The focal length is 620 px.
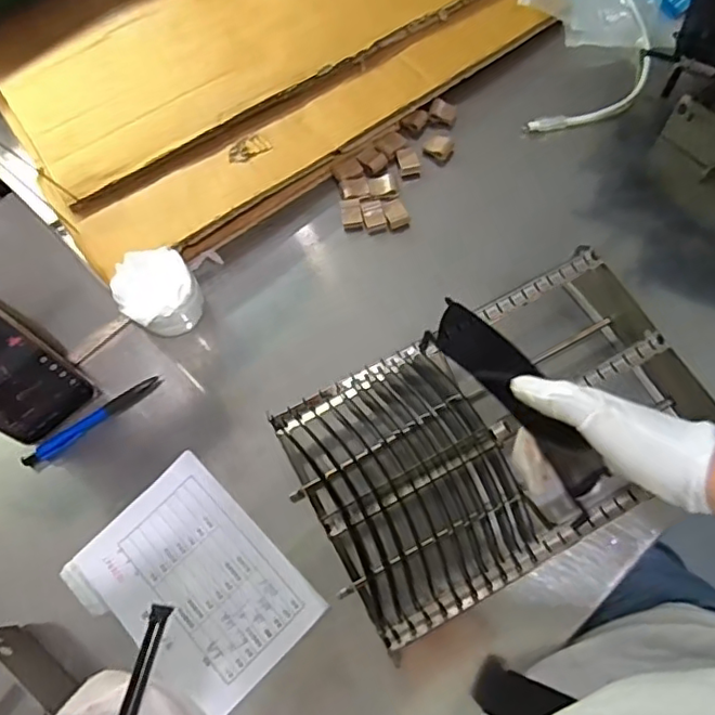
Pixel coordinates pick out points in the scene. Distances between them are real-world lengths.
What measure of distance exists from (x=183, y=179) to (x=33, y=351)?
0.712 ft

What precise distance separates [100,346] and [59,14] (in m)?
0.382

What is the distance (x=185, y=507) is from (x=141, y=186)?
308 millimetres

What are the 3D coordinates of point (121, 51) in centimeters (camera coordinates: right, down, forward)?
(-24.3, -31.6, 64.2)

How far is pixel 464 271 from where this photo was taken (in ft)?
2.101

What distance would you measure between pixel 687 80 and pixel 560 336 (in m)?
0.260

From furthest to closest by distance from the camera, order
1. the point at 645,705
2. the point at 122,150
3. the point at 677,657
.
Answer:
the point at 122,150
the point at 677,657
the point at 645,705

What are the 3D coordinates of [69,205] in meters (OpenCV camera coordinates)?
(-0.271, -0.144, 0.587)

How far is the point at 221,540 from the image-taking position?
0.510 m

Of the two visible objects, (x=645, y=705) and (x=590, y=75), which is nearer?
(x=645, y=705)

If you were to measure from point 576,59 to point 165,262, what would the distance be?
489 millimetres

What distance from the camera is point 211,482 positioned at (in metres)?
0.528

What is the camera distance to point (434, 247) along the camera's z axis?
62.7 centimetres

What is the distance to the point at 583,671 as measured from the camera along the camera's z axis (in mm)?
430

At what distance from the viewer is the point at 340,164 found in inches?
24.62

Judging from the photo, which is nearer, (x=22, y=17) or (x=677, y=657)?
(x=677, y=657)

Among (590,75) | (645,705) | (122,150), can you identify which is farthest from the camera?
(590,75)

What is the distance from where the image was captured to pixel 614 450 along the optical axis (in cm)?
36.4

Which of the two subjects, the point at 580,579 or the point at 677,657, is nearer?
the point at 677,657

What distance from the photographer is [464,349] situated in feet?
1.547

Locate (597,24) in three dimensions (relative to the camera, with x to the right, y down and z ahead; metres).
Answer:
(0.255, -0.354, 0.662)

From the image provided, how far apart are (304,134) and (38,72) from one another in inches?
11.18

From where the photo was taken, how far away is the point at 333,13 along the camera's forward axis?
0.654m
